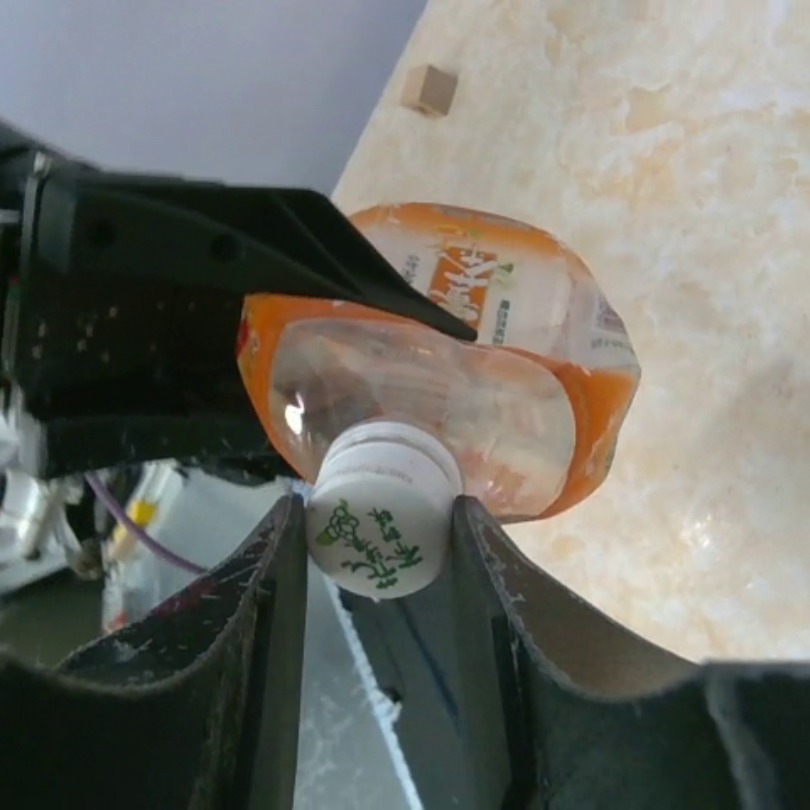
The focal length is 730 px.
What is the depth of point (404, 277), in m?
0.25
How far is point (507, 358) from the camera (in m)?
0.18
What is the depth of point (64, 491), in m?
1.43
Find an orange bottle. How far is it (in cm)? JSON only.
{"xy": [446, 414], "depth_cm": 17.7}
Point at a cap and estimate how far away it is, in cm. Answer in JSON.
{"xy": [390, 480], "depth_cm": 13.4}
